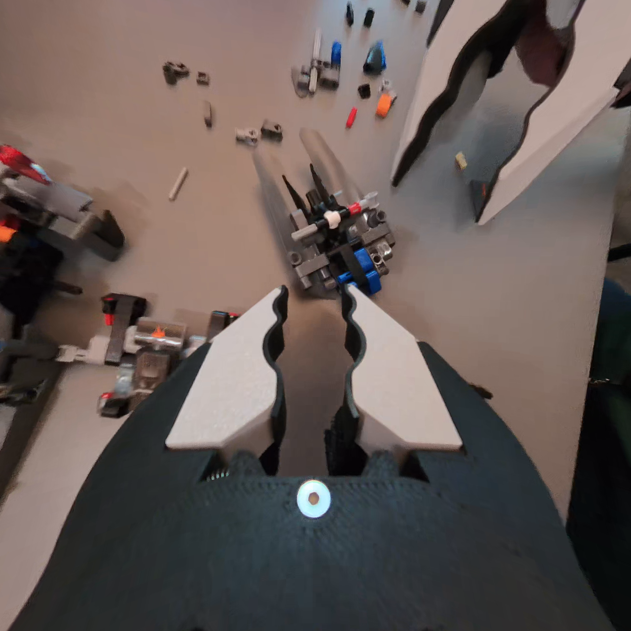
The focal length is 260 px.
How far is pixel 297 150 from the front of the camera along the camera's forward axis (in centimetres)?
19.3

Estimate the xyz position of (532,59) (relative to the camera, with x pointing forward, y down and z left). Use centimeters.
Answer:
(16.0, -15.4, -13.1)

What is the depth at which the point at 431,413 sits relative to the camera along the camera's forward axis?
2.72 inches

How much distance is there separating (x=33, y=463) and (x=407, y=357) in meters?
0.195

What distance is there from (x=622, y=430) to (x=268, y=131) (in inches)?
13.02

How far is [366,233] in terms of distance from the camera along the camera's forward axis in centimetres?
16.8

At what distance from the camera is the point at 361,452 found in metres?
0.165

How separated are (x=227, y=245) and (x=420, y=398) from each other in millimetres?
150

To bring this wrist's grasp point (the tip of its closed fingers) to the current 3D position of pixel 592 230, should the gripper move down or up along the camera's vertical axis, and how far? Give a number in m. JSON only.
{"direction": "up", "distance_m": 0.058}

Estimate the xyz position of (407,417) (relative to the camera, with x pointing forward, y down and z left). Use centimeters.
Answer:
(6.8, 2.6, -2.4)

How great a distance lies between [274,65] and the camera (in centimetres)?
20.1

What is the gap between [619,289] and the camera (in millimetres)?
342

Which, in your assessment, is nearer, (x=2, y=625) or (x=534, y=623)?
(x=534, y=623)

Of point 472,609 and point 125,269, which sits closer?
point 472,609

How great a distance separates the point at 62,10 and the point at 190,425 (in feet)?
0.966

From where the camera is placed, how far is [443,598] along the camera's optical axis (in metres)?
0.038

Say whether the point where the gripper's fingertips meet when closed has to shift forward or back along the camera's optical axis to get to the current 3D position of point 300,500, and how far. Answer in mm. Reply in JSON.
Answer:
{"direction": "back", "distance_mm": 102}

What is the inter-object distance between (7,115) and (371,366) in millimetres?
262

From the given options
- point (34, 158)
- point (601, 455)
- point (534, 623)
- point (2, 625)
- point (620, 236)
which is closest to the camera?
point (534, 623)

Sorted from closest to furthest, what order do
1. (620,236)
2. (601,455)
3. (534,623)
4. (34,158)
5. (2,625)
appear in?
(534,623) < (2,625) < (34,158) < (601,455) < (620,236)

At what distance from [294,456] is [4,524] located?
14.7cm

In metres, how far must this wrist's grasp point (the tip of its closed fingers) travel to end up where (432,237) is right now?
0.110

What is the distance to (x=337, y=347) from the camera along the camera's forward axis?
176mm

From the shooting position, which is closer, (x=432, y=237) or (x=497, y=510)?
(x=497, y=510)

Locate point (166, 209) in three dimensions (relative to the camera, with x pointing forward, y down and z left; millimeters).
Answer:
(171, -68, 96)

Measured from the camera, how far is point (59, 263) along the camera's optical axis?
153 millimetres

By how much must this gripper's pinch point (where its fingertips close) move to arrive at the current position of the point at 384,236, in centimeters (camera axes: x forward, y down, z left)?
(2.1, -3.6, -4.5)
